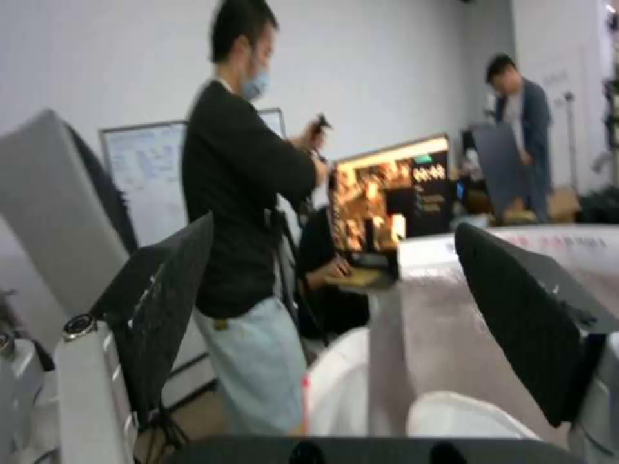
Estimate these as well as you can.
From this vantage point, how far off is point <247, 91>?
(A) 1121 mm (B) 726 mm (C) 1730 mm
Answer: A
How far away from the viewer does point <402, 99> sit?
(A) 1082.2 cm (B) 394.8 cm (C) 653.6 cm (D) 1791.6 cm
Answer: B
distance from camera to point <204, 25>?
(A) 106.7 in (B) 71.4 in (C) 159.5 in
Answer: A
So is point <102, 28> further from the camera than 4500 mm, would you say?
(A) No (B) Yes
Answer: A
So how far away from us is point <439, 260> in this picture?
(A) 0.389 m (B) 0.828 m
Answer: A
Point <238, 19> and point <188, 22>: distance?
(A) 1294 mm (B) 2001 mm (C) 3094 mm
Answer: B
